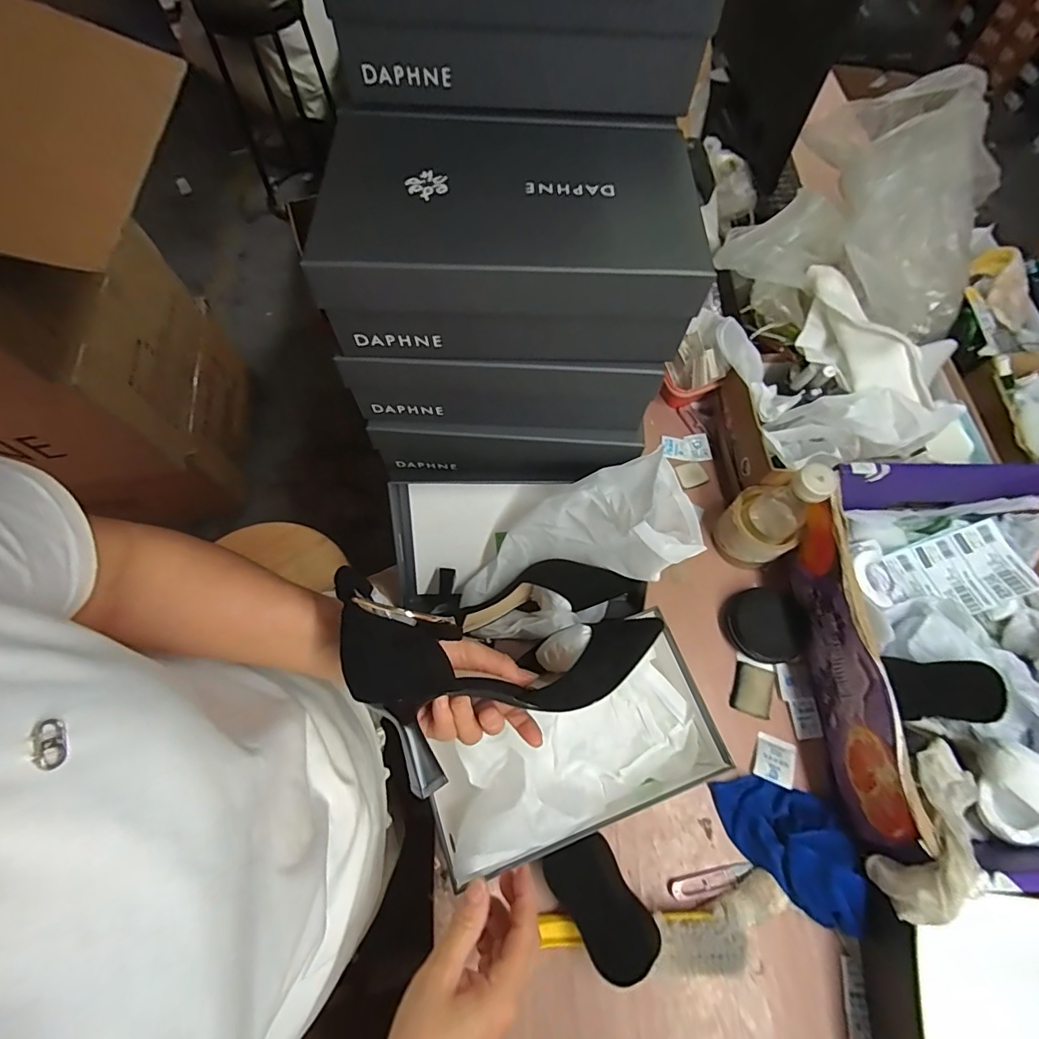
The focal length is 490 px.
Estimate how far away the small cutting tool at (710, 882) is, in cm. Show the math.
Edge pixels: (666, 888), (753, 866)
True span parallel to the image plane ≈ 9.6 cm
Span in the image = √((753 − 666)² + (888 − 866)²) = 90 px
Depth = focal length × true span / span in the image = 490 × 9.6 / 90 = 52.3 cm
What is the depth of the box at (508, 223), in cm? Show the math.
Edge pixels: (307, 235), (712, 254)
True span parallel to the image plane ≈ 35.1 cm
Span in the image = √((712 − 307)² + (254 − 235)²) = 405 px
Depth = focal length × true span / span in the image = 490 × 35.1 / 405 = 42.5 cm
